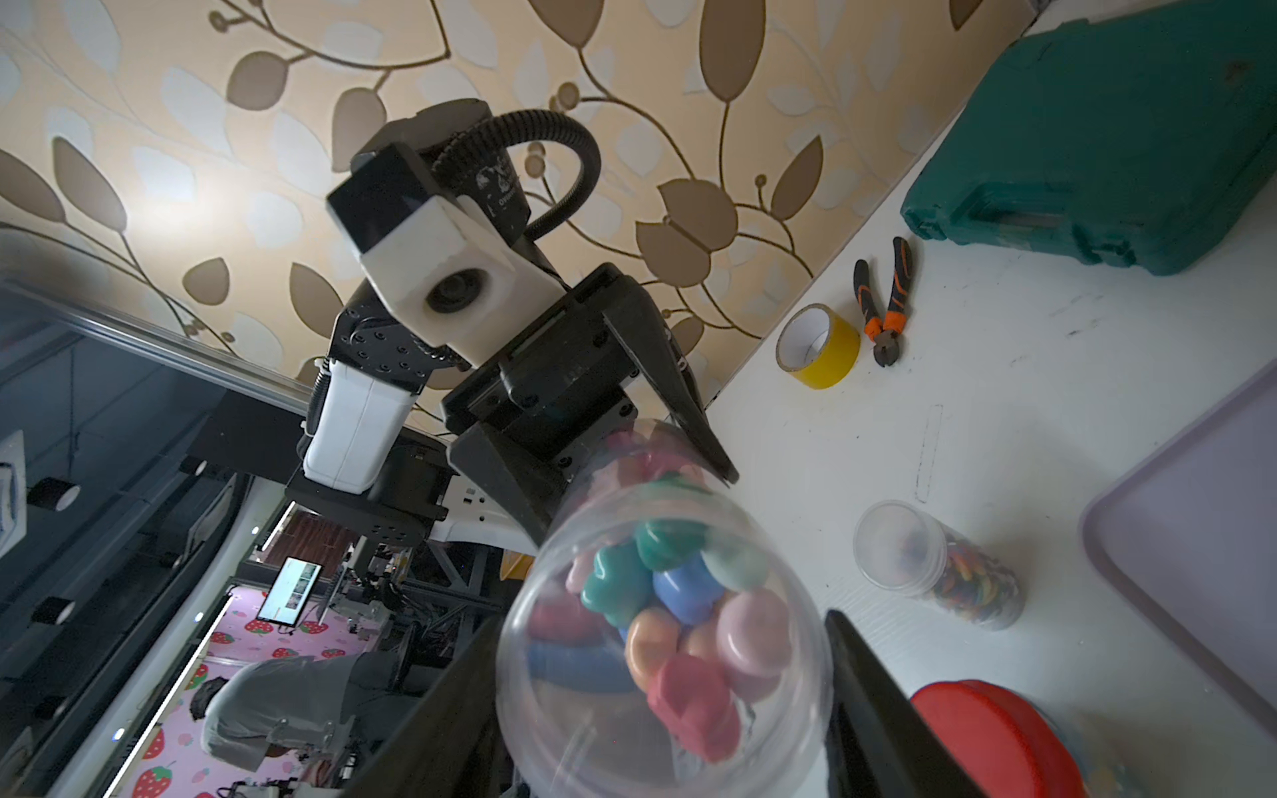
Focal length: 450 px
- grip width for the yellow tape roll: 10.2 cm
- farthest of the yellow tape roll and the green case: the yellow tape roll
